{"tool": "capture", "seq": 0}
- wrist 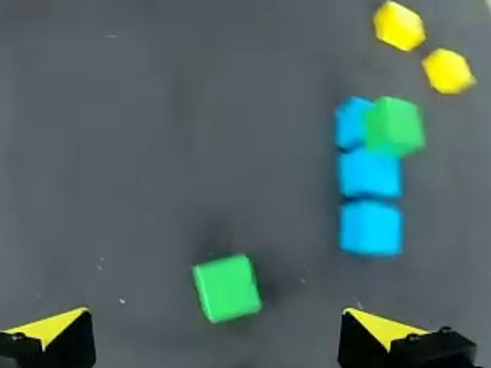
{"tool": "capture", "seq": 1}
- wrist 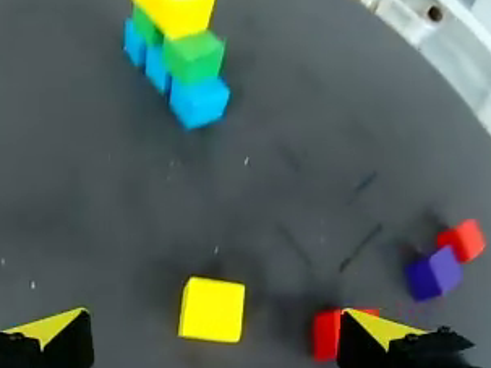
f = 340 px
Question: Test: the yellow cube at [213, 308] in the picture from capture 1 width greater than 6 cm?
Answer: nope

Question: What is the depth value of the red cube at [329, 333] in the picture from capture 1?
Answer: ~18.1 cm

